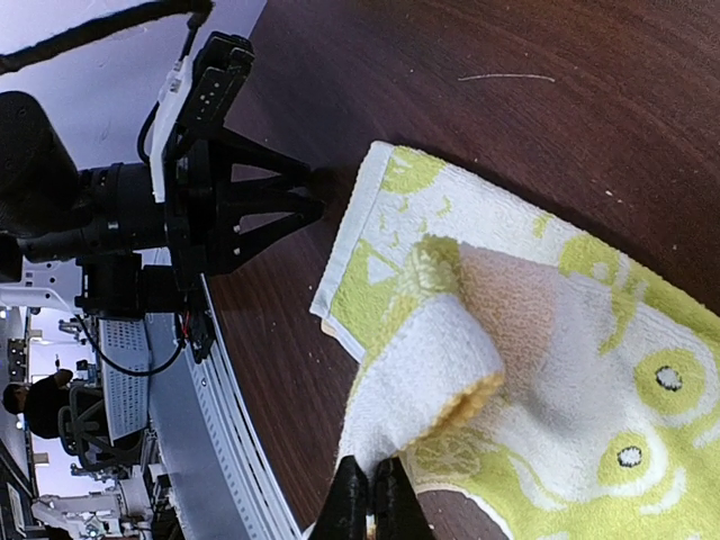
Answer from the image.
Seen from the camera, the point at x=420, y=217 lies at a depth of 0.193 m.
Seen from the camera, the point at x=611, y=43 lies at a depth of 0.120 m.
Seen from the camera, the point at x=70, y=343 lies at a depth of 2.402 m.
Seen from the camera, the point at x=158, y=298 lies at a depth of 0.425 m.
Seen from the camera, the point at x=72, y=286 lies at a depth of 0.342 m.
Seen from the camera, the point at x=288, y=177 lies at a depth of 0.263 m.
